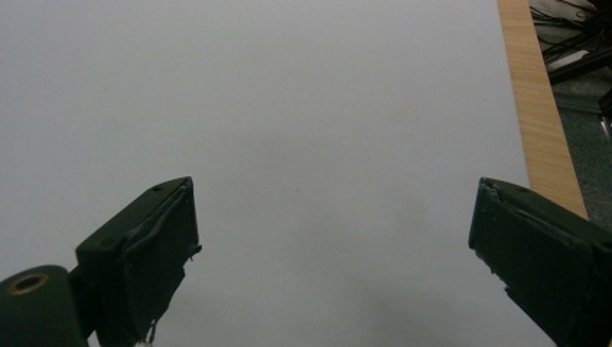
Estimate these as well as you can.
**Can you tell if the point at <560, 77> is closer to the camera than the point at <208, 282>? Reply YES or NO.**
NO

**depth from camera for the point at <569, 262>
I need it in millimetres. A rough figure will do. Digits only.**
62

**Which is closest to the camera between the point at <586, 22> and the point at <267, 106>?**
point at <267, 106>

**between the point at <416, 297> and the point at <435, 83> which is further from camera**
point at <435, 83>

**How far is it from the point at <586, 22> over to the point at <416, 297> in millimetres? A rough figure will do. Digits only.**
1647

